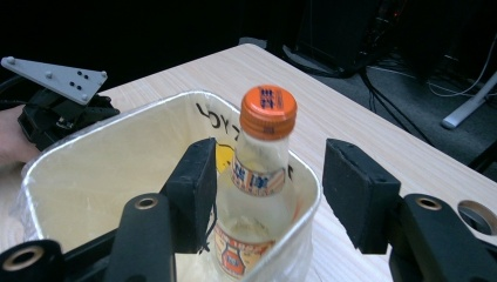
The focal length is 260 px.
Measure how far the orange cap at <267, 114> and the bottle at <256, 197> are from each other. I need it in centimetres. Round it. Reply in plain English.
The distance from the orange cap at <267, 114> to the bottle at <256, 197> is 6 cm.
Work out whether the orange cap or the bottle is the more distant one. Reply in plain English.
For the orange cap versus the bottle, the deeper object is the bottle.
